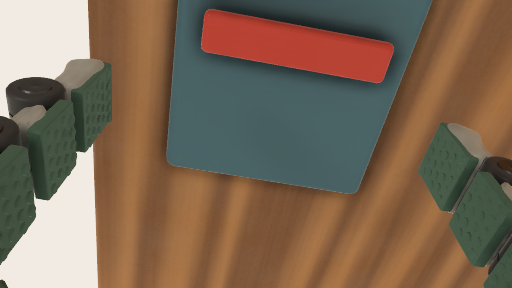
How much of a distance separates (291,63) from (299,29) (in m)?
0.016

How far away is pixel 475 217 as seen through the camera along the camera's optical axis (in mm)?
120

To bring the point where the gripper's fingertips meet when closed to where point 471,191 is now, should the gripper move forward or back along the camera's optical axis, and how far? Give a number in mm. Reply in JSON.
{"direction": "back", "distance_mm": 26}

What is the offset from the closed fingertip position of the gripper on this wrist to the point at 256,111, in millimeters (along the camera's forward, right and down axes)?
(75, -6, -9)

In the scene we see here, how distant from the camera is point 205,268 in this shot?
30.8 cm

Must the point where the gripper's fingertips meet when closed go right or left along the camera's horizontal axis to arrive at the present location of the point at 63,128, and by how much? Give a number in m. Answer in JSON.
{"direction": "left", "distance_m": 0.058}

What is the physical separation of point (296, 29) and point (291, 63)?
0.016 m

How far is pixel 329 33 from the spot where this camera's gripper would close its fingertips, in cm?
6.5

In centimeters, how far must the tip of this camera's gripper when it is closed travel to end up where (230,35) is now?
6.1

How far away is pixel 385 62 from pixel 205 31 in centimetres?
8.6

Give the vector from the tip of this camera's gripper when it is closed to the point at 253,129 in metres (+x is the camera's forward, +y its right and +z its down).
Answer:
(0.081, -0.008, 0.001)

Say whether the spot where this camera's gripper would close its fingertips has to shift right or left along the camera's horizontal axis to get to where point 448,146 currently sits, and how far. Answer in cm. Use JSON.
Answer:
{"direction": "right", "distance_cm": 5.8}

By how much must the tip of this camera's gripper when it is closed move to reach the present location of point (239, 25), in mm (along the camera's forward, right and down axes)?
(38, -14, -45)

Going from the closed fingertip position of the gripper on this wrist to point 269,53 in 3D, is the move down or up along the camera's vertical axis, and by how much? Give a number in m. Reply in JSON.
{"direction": "up", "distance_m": 0.034}

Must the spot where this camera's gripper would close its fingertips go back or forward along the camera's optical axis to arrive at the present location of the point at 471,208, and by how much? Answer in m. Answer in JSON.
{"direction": "back", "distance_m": 0.028}

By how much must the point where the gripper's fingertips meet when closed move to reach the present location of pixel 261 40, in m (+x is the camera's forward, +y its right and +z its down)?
(0.041, -0.004, -0.039)

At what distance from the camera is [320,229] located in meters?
0.284

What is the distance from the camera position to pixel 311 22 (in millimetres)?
198

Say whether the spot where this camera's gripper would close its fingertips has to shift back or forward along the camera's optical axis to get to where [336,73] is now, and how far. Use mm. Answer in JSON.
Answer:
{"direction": "forward", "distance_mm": 49}

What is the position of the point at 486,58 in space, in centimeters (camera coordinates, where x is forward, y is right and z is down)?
(21.8, 12.2, -4.5)
